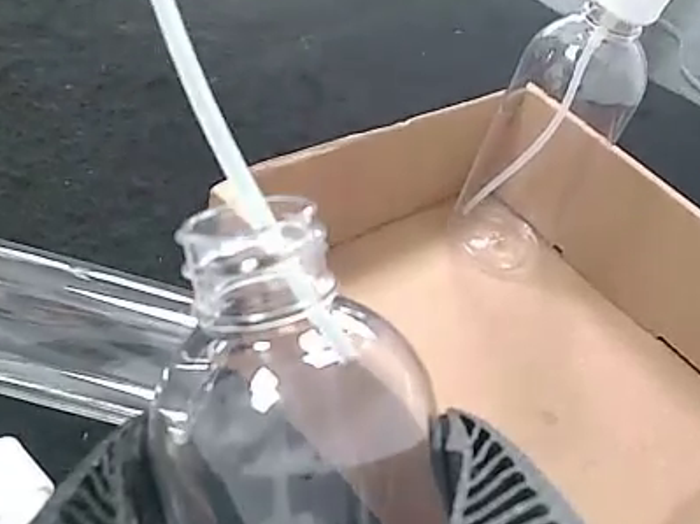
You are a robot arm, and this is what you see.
Point [679, 391] — depth, in cm? Just the number.
29.8

What's the camera's distance to point [311, 55], in cm? Just the number.
41.6

Work out how much farther point [493, 6] lies from the camera than point [258, 244] does. Use cm. Just the number.
38.9

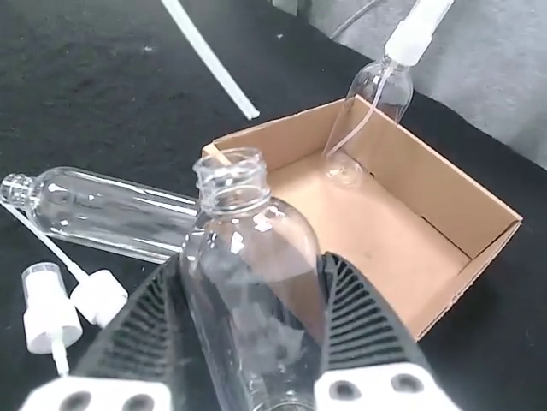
The capped bottle at [369, 103] — depth, in cm? Just the number.
27.2

What's the camera's distance to point [314, 138], in cm? Just the number.
32.7

Work out how much farther point [70, 112] lies from the camera than point [344, 281] does. Use cm. Just the number.
20.3

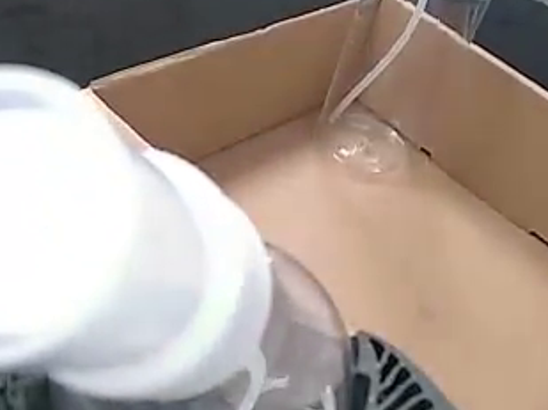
Point [279, 212] — depth, in cm? Just the number.
29.5

What's the camera's distance to the cardboard box at [532, 158], in cm? Just the number.
30.9

Work out how much farther point [518, 7] lies from the camera than point [208, 322] does. Use cm. Just the number.
38.6

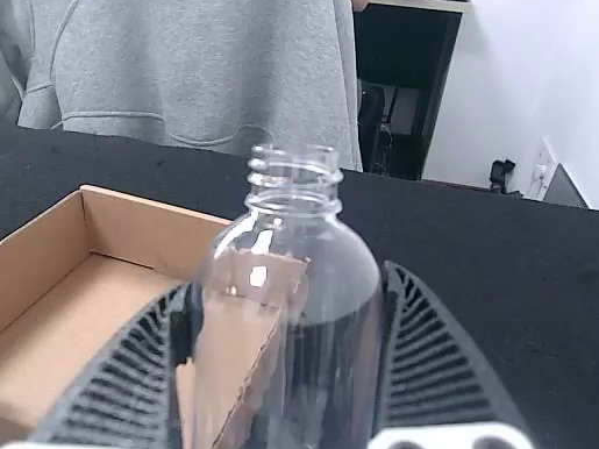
Point [469, 205] — depth, in cm? Just the number.
43.9

What's the camera's distance to point [471, 88], in cm? Just the number.
107.5

Work out how much farther point [390, 77] lies from the camera than point [527, 333] does. Use cm. Just the number.
75.4

